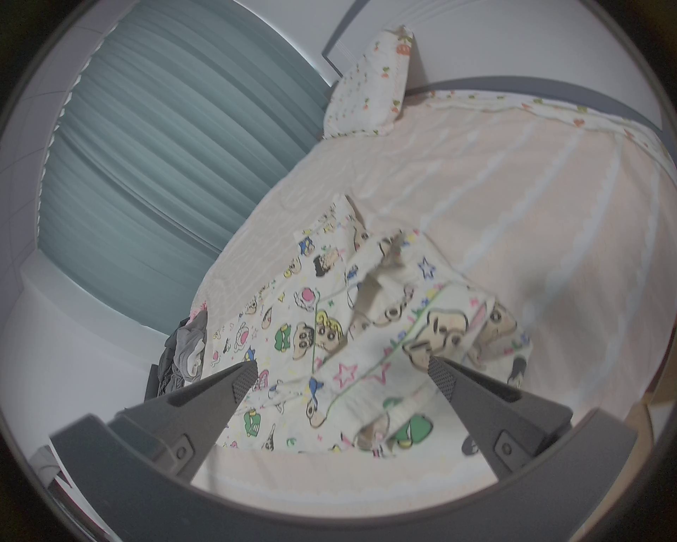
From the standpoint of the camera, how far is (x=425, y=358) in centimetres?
11.3

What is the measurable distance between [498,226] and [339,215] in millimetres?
221

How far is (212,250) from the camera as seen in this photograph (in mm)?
1500

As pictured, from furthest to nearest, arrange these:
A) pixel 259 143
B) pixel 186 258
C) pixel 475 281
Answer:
pixel 186 258 > pixel 259 143 > pixel 475 281

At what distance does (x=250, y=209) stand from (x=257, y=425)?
1583 mm

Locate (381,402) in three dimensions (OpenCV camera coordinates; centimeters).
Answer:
(3.1, 9.3, 11.1)

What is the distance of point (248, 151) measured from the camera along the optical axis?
3.828ft

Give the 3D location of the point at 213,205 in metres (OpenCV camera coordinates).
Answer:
(-1.042, -0.555, 1.300)

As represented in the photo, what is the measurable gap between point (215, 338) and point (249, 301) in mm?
205

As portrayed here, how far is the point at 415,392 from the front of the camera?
10.1 cm

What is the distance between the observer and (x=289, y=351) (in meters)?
0.26

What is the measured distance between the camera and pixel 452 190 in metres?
0.21

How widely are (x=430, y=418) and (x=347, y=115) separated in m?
0.89

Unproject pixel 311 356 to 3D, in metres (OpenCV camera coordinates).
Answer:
(-0.034, 0.106, 0.215)

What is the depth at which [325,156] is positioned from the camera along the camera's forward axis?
2.357 ft

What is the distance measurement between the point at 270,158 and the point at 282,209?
935mm

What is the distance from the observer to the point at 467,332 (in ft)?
0.36

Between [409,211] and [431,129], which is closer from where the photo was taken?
[409,211]

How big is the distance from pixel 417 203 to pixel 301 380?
28.1 cm

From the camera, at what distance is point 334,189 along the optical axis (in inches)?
17.71

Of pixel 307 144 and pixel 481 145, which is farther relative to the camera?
pixel 307 144

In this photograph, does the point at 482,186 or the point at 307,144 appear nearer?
the point at 482,186

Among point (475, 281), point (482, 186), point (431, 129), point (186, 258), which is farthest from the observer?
point (186, 258)
